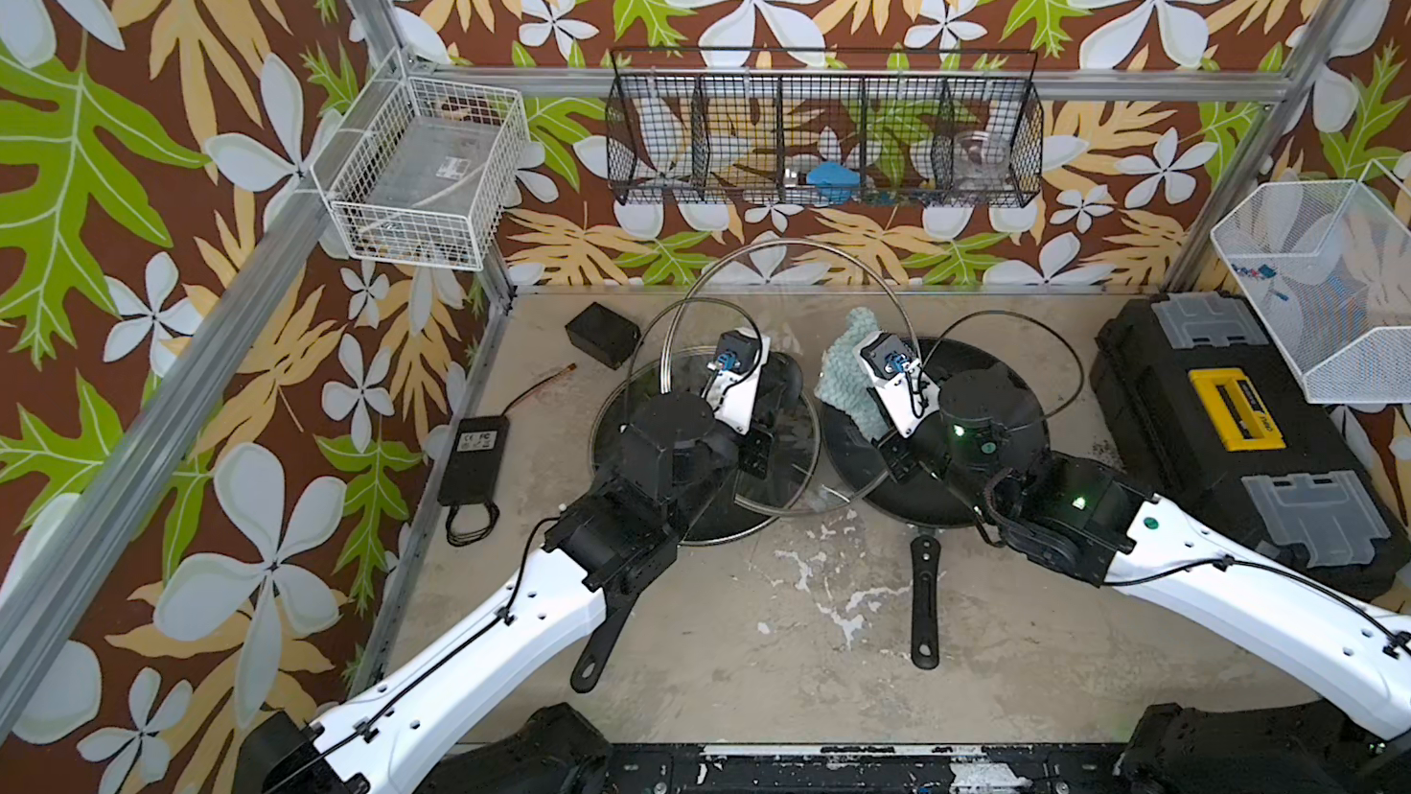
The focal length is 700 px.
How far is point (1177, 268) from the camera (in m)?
1.221
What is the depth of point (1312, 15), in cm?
89.9
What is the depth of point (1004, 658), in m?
0.847
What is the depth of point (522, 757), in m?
0.601
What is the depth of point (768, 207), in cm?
114.7
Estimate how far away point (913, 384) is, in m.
0.580
